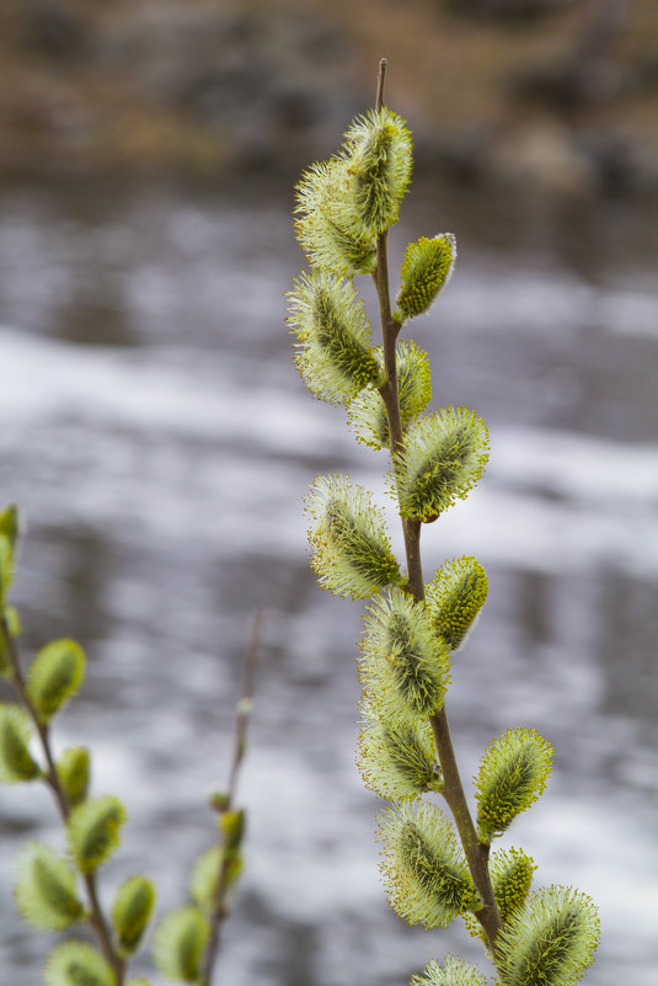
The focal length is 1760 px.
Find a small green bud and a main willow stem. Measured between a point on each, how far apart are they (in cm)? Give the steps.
Small green bud: at (332, 337), depth ≈ 40.3 cm
Main willow stem: at (416, 587), depth ≈ 39.3 cm
Gap across the image ≈ 6.0 cm
Depth gap = 40.3 - 39.3 = 1.0 cm
Total distance = √(gap across the image² + depth gap²) = √(6.0² + 1.0²) = 6.1 cm
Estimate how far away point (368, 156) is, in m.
0.384
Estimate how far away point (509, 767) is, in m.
0.411
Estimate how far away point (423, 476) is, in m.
0.392
